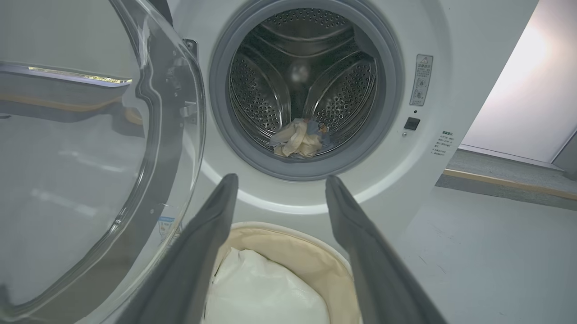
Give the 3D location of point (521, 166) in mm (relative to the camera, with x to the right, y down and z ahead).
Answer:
(1476, 54, 1333)

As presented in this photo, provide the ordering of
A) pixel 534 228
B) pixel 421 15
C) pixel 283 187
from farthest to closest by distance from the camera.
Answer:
pixel 534 228 → pixel 283 187 → pixel 421 15

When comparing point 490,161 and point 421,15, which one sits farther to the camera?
point 490,161

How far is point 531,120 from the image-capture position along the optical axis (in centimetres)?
142.4

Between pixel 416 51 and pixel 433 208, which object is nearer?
pixel 416 51

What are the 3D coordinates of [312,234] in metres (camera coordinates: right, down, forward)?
(0.063, 0.193, 0.556)

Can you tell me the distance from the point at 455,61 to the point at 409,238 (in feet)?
2.384

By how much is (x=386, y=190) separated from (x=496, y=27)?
1.068ft

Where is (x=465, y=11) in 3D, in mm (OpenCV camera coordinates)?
(257, -211, 306)

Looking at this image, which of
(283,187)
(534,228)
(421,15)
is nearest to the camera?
(421,15)

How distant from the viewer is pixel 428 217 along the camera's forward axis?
3.254 ft

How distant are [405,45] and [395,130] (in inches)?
5.90

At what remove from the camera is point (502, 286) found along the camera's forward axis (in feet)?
2.387

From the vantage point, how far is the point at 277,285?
1.677ft

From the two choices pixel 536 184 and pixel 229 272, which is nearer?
pixel 229 272

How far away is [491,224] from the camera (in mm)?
1010

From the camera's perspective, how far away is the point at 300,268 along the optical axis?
0.536 metres

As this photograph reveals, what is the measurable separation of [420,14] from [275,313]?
608 mm

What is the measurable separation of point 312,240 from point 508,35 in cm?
50.5

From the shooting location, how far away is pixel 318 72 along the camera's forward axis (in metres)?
0.733

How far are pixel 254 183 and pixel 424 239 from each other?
765 mm

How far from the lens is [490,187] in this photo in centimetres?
129.9

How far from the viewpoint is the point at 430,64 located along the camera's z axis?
14.17 inches
